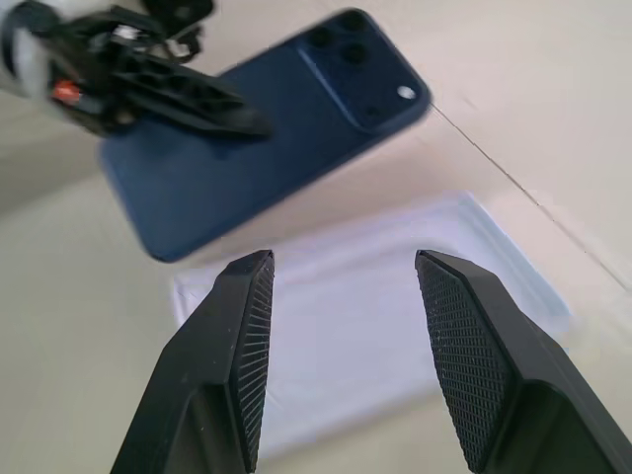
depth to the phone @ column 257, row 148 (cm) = 17.9
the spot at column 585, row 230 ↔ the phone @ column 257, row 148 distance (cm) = 20.0
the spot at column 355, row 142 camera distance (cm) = 17.7
